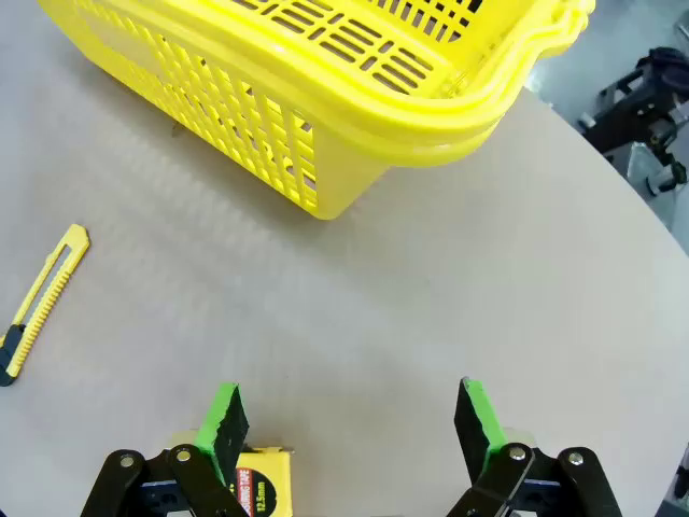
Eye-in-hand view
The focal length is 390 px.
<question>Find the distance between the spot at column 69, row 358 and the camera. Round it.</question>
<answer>9 inches</answer>
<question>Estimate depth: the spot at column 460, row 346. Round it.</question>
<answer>10 inches</answer>
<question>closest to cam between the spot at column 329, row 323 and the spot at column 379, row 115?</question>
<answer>the spot at column 379, row 115</answer>
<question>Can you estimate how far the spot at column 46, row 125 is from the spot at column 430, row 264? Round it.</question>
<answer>13 inches</answer>
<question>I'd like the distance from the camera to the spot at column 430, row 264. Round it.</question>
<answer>11 inches</answer>
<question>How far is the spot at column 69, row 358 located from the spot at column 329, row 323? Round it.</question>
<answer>7 inches</answer>
